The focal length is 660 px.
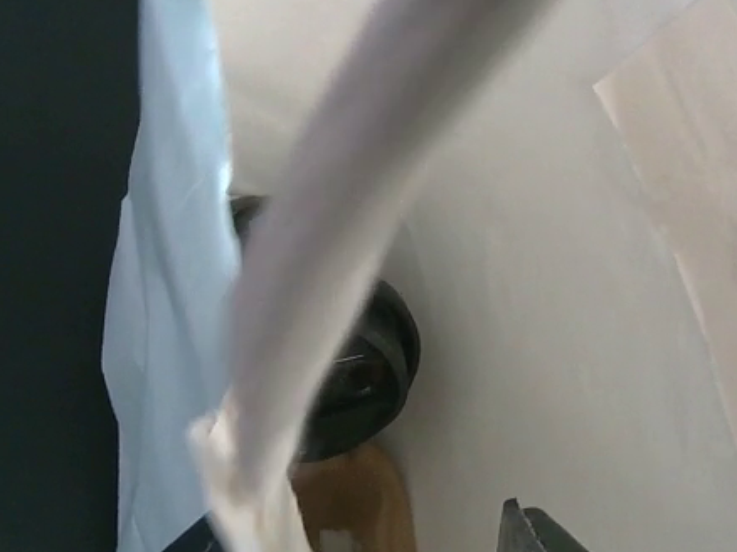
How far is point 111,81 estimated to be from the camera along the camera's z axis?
37.8cm

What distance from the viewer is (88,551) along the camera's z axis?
0.282 meters

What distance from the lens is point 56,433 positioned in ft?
0.970

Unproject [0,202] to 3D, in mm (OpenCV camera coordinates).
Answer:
(-182, -36, 328)

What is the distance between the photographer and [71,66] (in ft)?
1.223

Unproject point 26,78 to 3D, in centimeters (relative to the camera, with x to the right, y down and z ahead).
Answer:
(-18.4, -10.6, 36.0)

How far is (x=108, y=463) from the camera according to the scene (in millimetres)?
299

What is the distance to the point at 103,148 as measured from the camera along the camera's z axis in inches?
14.18

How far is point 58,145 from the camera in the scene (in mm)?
351

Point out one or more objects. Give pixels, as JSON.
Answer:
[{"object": "white handle strip", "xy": [340, 241]}, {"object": "bag", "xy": [593, 241]}]

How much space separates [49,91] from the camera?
36.2 cm
